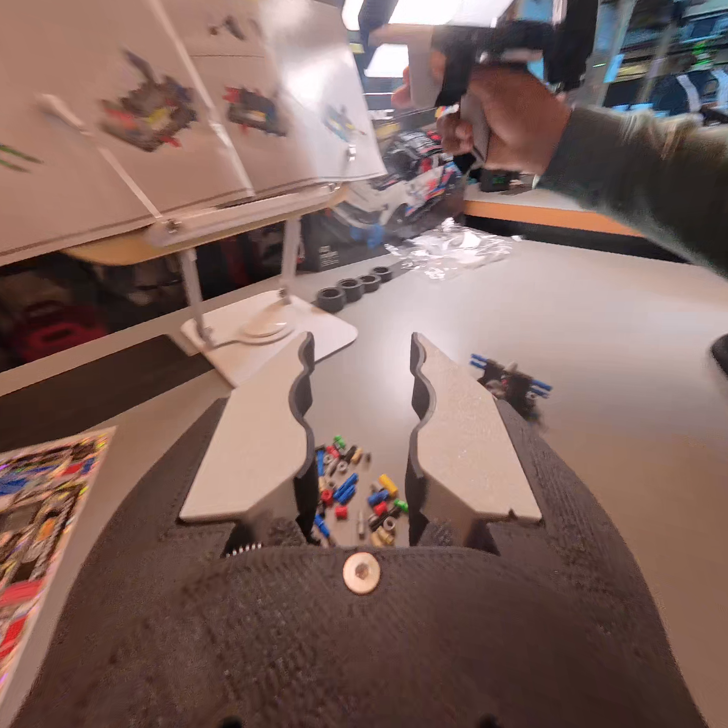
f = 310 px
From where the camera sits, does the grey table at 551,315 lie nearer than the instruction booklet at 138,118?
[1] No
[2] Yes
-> [1] No
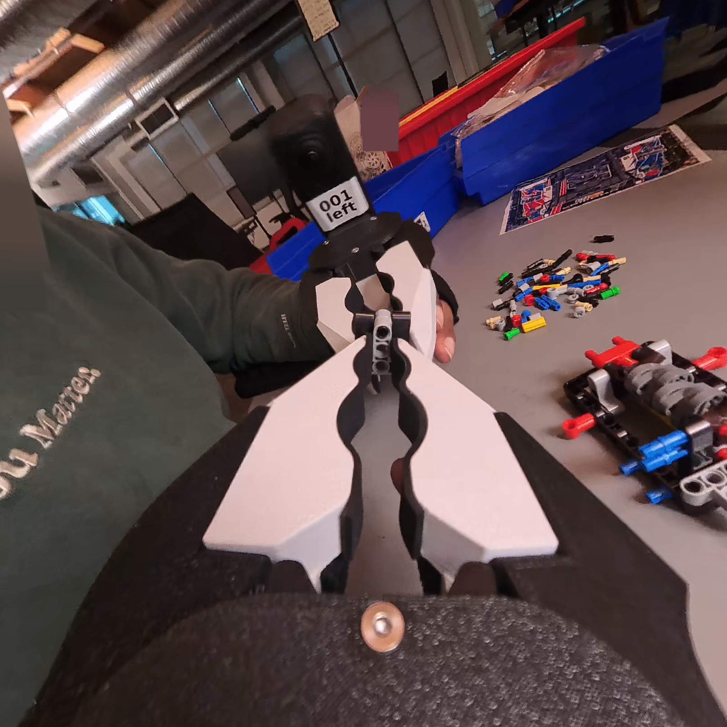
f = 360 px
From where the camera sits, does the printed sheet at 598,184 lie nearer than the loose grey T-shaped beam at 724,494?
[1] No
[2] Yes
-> [1] No
